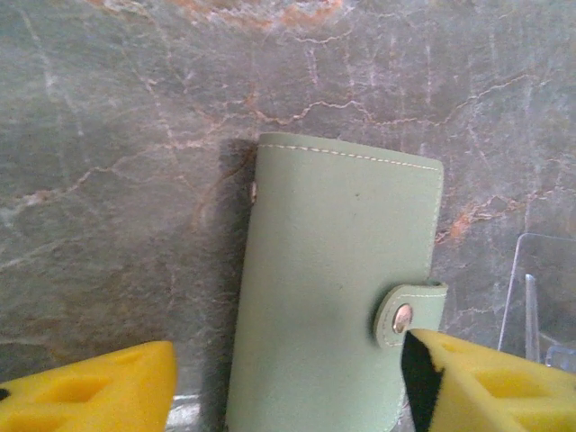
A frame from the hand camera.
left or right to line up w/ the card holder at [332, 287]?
right
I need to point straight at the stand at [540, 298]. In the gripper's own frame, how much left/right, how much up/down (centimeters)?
16 cm right; 7 cm down
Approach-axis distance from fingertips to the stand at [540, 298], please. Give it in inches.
~4 in
